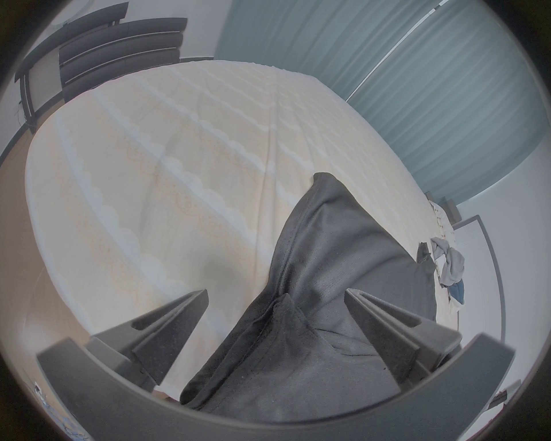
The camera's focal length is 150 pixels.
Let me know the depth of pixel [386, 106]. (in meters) 0.904 meters
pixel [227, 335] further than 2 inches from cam Yes
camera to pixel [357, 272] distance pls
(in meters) 0.166 meters
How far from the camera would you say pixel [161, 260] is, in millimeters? 94 millimeters
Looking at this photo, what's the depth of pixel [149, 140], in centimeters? 12.2 centimeters
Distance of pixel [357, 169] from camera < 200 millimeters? No
